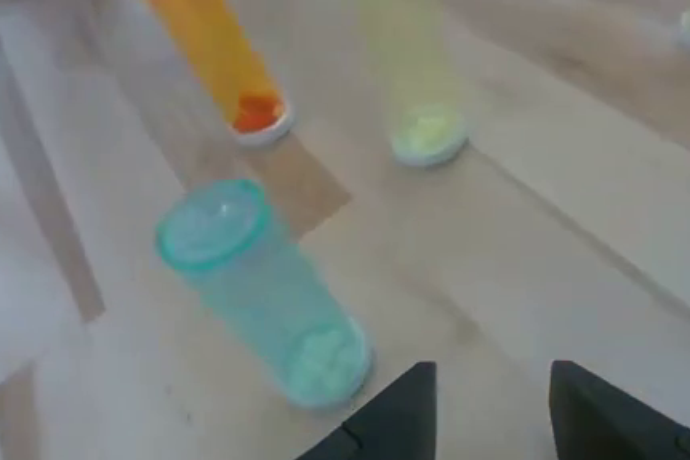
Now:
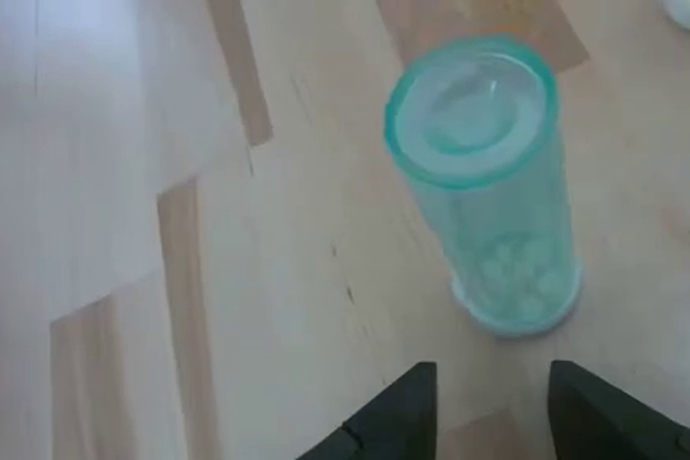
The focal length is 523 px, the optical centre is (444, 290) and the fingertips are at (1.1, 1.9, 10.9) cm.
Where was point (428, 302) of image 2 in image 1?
[257, 404]
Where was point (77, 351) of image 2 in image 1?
out of view
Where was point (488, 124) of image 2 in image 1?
[225, 228]
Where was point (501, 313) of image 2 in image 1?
[311, 386]
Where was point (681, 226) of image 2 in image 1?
[436, 295]
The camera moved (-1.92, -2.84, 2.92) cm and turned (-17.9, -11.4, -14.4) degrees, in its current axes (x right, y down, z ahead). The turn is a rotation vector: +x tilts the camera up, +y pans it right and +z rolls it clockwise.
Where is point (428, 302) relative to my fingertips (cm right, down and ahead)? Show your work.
Match in image 1: (257, 404)
Lens distortion: small
Corrected for the turn = (257, 404) rotated by (17.9, 11.4, 14.4) degrees = (368, 204)
Disparity in y = 204 - 302 = -98 px
Pixels from centre = 204 - 290 = -86 px
Depth = (focal length × move down - pixels from centre × move ahead) / disparity = (523 × (-2.84) - (-86) × 2.92) / (-98) = (-1485.32 - (-251.12)) / (-98) = -1234.2 / (-98) = 12.6 cm
Right of the camera = (x - centre x) × depth / focal length = (428 - 444) × 12.6 / 523 = -0.4 cm
Down from the camera = (y - centre y) × depth / focal length = (302 - 290) × 12.6 / 523 = 0.3 cm
Offset = (right, down, depth) - fingertips = (-0.4, 0.3, 12.6) - (1.1, 1.9, 10.9) = (-1.5, -1.6, 1.7) cm
If I closed now, would that point be between the fingertips? no
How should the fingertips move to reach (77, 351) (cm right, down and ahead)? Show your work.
Match in image 1: out of view, so can't triangulate
Depth by eye ≈ 15.3 cm
Right of the camera ≈ -10.9 cm
Down from the camera ≈ 1.8 cm
Offset = (right, down, depth) - fingertips = (-10.9, 1.8, 15.3) - (1.1, 1.9, 10.9) = (-12.0, -0.1, 4.4) cm
If I closed now, would that point be between the fingertips? no
